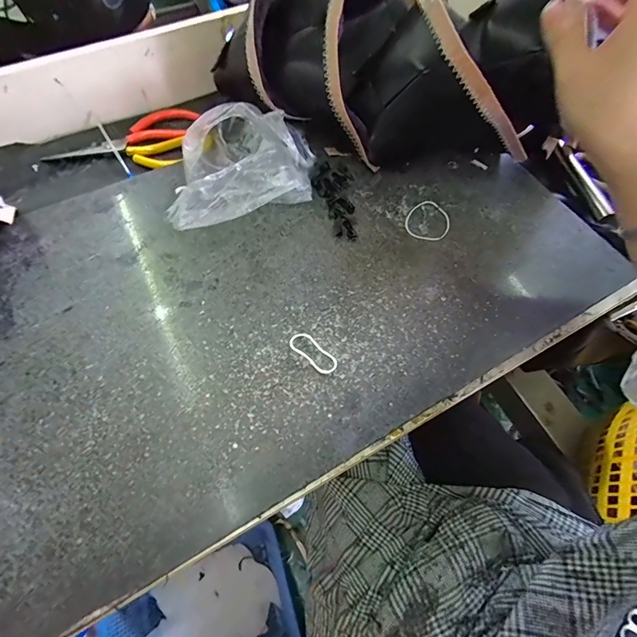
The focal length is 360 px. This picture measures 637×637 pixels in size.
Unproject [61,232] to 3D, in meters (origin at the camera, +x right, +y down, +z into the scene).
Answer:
(-0.286, -0.095, 0.399)

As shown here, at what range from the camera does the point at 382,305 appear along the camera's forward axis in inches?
14.47

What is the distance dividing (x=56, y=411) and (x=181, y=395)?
4.19 inches

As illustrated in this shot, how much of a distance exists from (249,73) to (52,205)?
27.6cm

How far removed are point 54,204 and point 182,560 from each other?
40.7cm

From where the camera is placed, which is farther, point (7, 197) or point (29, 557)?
point (7, 197)

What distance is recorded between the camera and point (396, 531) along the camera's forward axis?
0.41 m

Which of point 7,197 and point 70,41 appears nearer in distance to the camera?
point 7,197

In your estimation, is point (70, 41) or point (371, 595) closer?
point (371, 595)

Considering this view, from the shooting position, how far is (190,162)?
1.265ft

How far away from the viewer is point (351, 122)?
0.39 metres

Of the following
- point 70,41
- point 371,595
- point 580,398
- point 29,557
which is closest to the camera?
point 29,557

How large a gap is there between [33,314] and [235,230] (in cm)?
21.5

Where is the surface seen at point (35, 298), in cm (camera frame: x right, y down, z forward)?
(-28.4, -2.0, 36.0)

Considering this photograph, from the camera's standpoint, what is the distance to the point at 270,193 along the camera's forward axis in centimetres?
40.5

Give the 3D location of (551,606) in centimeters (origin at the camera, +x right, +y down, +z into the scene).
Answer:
(19.6, 24.2, 30.1)

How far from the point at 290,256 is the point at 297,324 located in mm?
82

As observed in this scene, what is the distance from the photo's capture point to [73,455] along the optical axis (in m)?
0.30

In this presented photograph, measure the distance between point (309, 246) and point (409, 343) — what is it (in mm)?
150

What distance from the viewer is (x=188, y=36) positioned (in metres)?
0.48

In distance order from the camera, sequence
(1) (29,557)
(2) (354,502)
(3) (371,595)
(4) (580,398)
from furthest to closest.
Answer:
(4) (580,398)
(2) (354,502)
(3) (371,595)
(1) (29,557)

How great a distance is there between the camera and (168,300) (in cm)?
36.3

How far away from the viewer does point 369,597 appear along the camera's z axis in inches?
14.95
